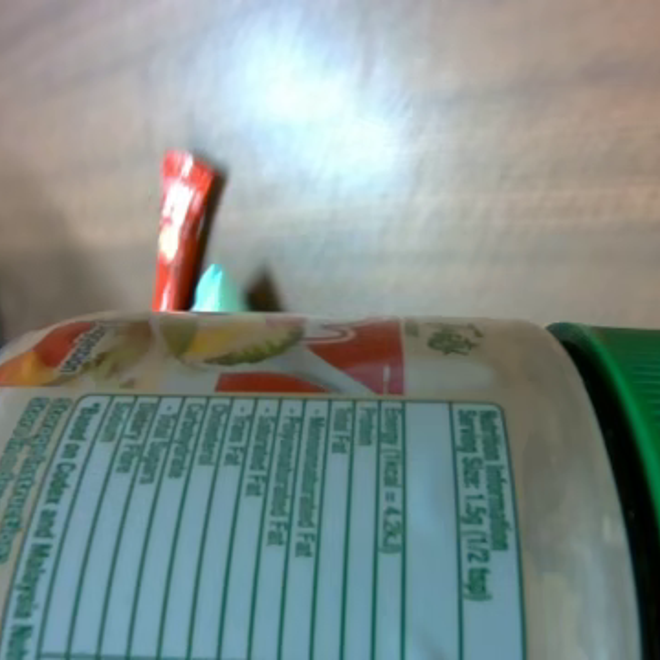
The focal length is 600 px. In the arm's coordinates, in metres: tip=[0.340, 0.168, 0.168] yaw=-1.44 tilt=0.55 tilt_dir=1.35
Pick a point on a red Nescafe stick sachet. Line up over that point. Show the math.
Red Nescafe stick sachet: at (189, 176)
Going straight down, the gripper lands at: (596, 319)
Error right in the image: about -0.219 m
Error up in the image: about 0.057 m
Image right, in the arm's axes = (cos(yaw), sin(yaw)) = (cos(-1.44), sin(-1.44)) = (0.130, -0.991)
Image up, in the arm's axes = (-sin(yaw), cos(yaw)) = (0.991, 0.130)
Move = error right * image right + error up * image up = -0.219 * (0.130, -0.991) + 0.057 * (0.991, 0.130) = (0.028, 0.224) m
New position = tip + move = (0.340, 0.168) + (0.028, 0.224) = (0.368, 0.392) m
Distance to move = sqrt(0.028^2 + 0.224^2) = 0.226 m
Lined up to begin with (within 0.02 m)? 0.226 >= 0.02, so no
